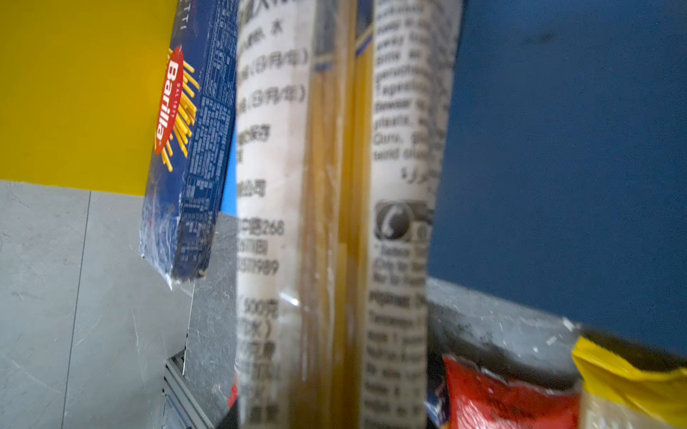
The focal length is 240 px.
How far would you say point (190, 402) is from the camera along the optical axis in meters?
0.508

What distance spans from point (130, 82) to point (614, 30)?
0.290m

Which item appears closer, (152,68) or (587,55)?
(587,55)

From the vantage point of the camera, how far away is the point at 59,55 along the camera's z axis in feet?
0.565

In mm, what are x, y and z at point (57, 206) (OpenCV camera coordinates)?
(-477, -15, 422)

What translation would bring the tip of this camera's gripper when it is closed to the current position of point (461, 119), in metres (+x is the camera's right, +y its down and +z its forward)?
(0.057, -0.088, 0.007)

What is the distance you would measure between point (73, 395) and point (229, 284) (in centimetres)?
38.6

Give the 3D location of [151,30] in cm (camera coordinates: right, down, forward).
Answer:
(-15.4, -15.0, 20.8)

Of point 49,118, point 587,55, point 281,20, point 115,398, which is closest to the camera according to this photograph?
point 281,20

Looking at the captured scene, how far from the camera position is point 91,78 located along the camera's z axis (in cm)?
18.5

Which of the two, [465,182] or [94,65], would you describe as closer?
[465,182]

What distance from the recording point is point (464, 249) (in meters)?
0.098

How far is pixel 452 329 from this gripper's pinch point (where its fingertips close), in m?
0.185

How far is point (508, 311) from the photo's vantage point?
0.666 feet

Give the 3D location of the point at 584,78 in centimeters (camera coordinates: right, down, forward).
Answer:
(8.4, -4.2, 7.9)

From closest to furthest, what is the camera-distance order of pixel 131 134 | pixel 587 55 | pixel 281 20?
pixel 281 20 → pixel 587 55 → pixel 131 134

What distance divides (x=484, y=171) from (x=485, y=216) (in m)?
0.017

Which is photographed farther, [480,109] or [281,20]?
[480,109]

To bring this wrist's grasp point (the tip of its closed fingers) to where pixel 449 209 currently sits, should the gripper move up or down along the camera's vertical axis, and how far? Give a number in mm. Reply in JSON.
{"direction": "up", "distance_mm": 52}

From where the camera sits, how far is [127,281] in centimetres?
51.7

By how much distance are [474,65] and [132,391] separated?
2.690 feet

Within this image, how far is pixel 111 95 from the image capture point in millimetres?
194

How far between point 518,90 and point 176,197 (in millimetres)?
213

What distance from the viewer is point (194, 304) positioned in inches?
21.00

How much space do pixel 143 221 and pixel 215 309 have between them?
13.02 inches

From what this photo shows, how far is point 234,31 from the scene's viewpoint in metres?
0.190

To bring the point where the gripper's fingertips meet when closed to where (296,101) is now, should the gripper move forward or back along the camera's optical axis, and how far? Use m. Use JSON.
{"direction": "back", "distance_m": 0.039}
